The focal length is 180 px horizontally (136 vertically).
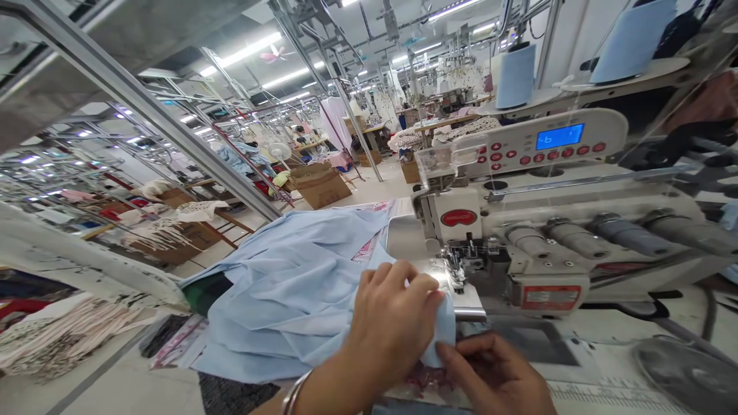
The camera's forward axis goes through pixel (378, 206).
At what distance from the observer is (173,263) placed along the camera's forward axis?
2.087 metres

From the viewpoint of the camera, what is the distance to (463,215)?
177 mm

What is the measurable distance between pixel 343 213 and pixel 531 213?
0.434 metres

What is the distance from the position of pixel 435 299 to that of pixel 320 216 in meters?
0.422

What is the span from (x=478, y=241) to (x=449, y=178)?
98 mm

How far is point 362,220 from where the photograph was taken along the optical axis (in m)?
0.502

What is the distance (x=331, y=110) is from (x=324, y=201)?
1.881m

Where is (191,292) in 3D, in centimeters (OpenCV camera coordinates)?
(-42.2, 25.8, 40.8)

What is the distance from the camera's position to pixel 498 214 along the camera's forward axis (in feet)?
0.580

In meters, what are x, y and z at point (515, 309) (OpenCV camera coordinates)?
(0.176, 0.174, 0.229)

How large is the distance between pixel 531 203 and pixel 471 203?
6.0cm

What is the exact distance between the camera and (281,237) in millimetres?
497

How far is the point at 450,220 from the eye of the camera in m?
0.182

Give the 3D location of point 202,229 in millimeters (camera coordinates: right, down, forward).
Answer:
(-2087, 358, 2151)

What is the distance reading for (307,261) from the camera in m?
0.404

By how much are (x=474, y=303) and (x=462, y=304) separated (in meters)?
0.013

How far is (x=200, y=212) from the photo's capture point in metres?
1.454

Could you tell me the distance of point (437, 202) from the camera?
0.178m
